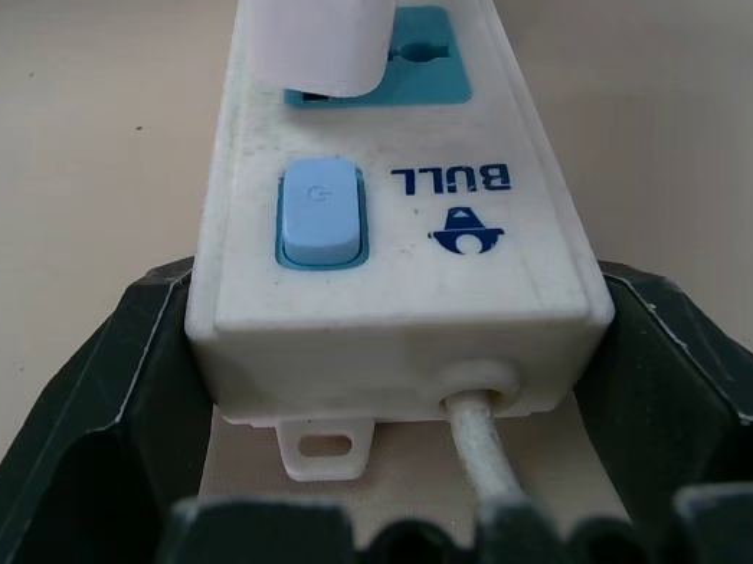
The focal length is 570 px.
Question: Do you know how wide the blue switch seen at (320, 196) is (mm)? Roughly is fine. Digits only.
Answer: 11

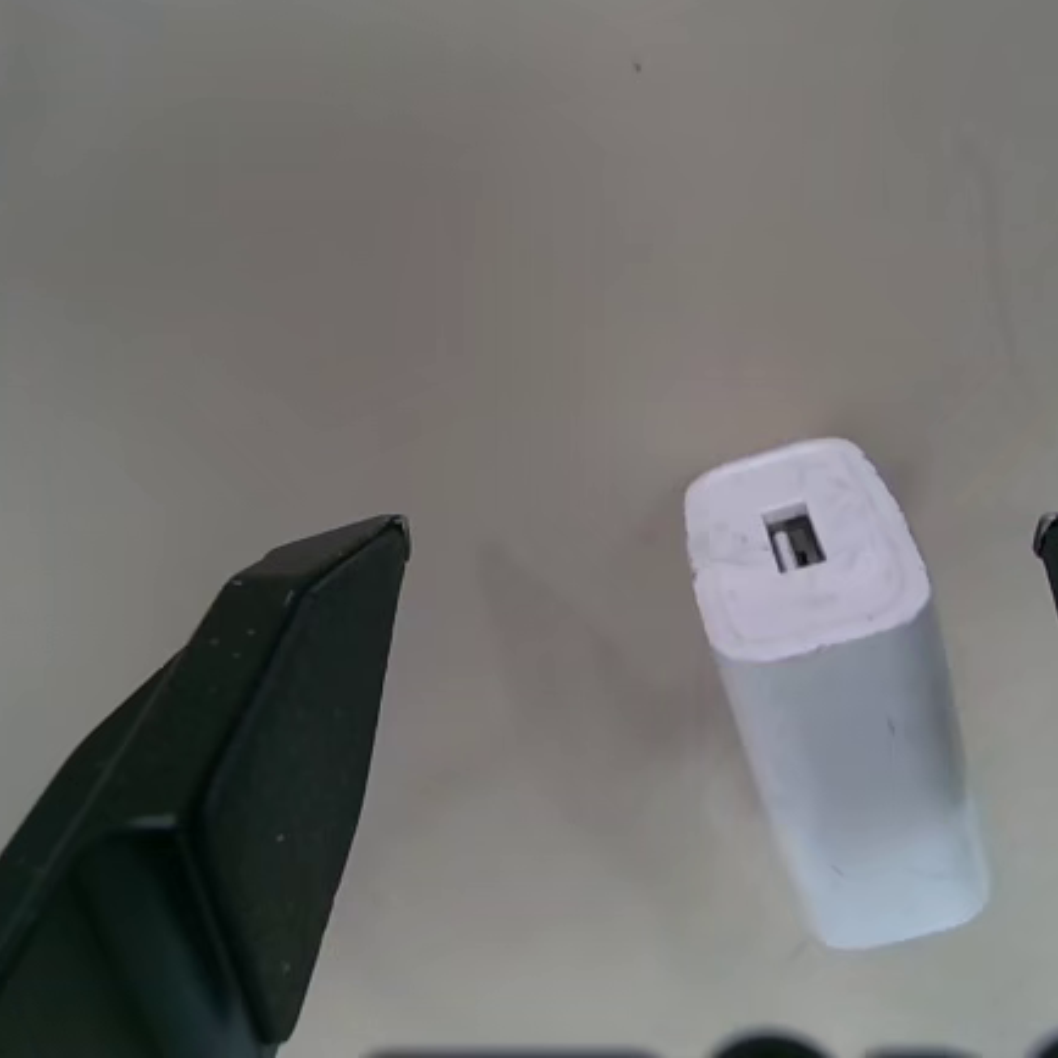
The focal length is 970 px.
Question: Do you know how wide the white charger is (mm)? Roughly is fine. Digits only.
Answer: 22

